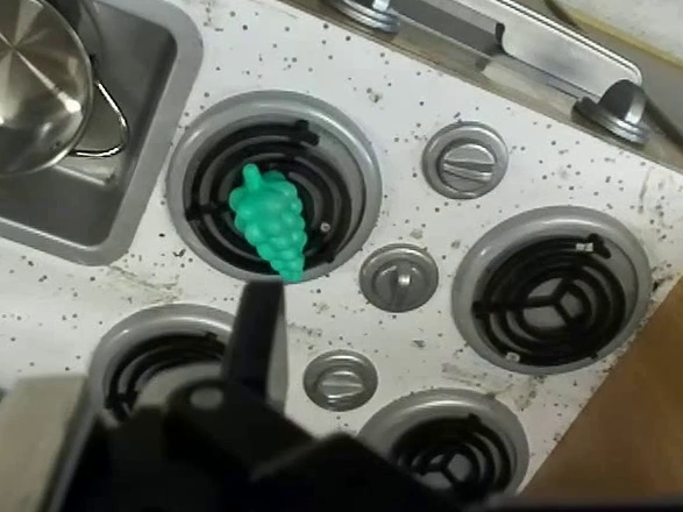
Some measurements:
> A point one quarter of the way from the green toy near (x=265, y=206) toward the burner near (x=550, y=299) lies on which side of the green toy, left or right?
right
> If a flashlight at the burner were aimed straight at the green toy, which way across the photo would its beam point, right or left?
left
